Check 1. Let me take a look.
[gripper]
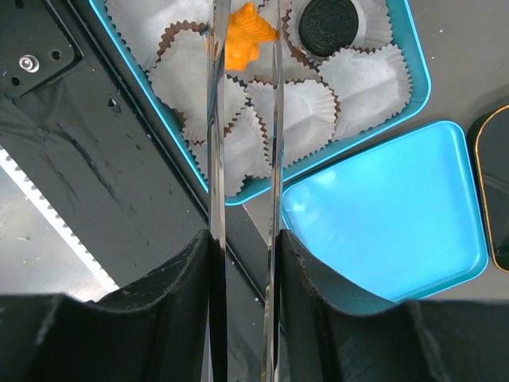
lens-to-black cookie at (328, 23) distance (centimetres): 24.1
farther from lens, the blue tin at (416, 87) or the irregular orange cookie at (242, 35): blue tin
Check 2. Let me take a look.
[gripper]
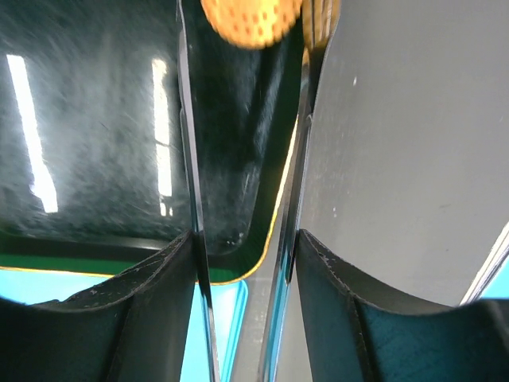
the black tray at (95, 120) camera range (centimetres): 16.9
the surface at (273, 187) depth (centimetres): 18.7
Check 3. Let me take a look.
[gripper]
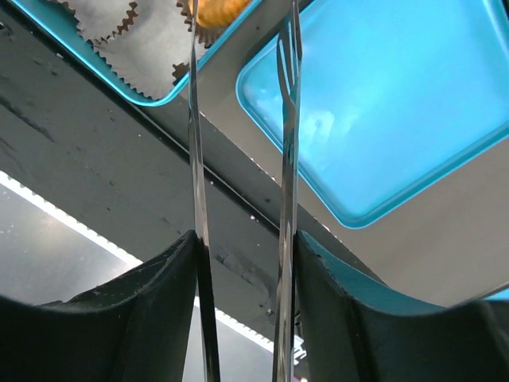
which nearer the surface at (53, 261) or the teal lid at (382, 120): teal lid at (382, 120)
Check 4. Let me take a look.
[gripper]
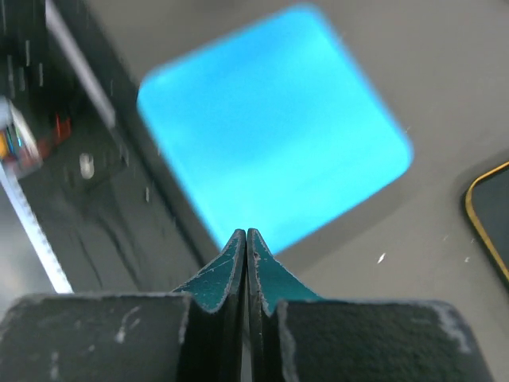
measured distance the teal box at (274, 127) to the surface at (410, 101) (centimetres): 18.5
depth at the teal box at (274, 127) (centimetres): 26.5
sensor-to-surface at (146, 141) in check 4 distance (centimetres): 33.2
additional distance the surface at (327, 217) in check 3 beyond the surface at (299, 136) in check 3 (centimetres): 4.6
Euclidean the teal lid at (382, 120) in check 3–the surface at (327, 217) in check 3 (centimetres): 10.4
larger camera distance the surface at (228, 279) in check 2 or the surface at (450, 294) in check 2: surface at (450, 294) in check 2
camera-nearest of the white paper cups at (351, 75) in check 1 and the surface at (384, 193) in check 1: white paper cups at (351, 75) in check 1
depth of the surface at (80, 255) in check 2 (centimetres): 19.5
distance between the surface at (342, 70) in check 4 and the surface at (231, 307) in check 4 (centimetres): 26.7
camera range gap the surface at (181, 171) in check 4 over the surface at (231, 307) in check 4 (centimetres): 19.2
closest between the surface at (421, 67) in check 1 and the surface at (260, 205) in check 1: surface at (421, 67) in check 1
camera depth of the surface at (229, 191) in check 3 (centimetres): 29.4
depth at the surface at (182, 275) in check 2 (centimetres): 10.9
